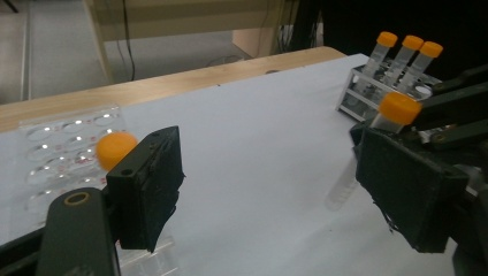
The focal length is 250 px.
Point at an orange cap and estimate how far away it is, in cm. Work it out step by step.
Position in the image: (115, 145)
Endpoints: (99, 161), (127, 134)
Apparent size = sqrt((127 - 99)^2 + (161 - 134)^2) = 39 px
Real size: about 2.0 cm
Distance = focal length * real size / apparent size = 250 * 2.0 / 39 = 12.8 cm
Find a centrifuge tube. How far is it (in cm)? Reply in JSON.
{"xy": [412, 43], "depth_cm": 31.4}
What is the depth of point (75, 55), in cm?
188.8
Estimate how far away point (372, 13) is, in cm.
115.0
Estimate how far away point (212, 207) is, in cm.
24.7
